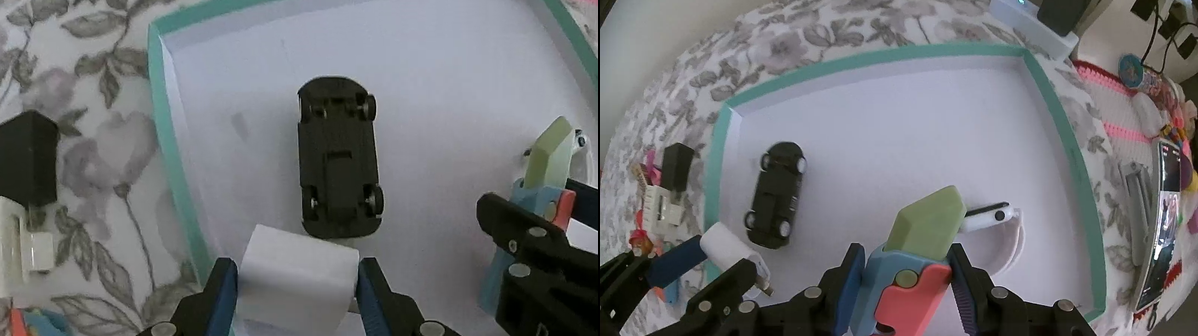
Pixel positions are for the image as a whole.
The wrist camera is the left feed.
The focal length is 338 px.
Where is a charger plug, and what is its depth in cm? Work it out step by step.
Location: (298, 285)
Opposite edges: (238, 270), (354, 293)
Size in pixels = √((354 − 238)² + (293 − 270)²) = 118 px
Actual size ≈ 3.9 cm
Depth = focal length × actual size / size in pixels = 338 × 3.9 / 118 = 11.2 cm
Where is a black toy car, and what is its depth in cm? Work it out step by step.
Location: (339, 156)
Opposite edges: (299, 159), (376, 155)
Size in pixels = √((376 − 299)² + (159 − 155)²) = 77 px
Actual size ≈ 3.3 cm
Depth = focal length × actual size / size in pixels = 338 × 3.3 / 77 = 14.5 cm
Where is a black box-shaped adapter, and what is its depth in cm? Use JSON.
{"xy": [24, 162], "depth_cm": 14.0}
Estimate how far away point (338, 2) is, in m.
0.18
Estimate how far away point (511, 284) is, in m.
0.07
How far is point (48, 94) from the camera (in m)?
0.18
